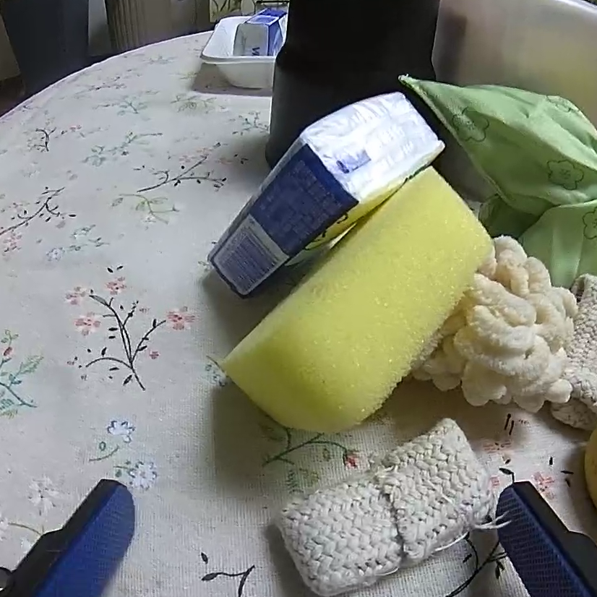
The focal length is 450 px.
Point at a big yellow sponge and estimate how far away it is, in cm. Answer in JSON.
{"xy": [340, 342], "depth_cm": 8.4}
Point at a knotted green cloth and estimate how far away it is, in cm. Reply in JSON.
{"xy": [580, 215], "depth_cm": 13.7}
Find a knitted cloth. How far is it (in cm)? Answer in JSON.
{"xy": [384, 518], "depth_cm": 9.6}
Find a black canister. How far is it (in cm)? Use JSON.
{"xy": [363, 19], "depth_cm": 14.4}
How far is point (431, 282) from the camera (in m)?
0.093
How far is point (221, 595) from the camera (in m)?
0.099
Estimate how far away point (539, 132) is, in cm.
13.2
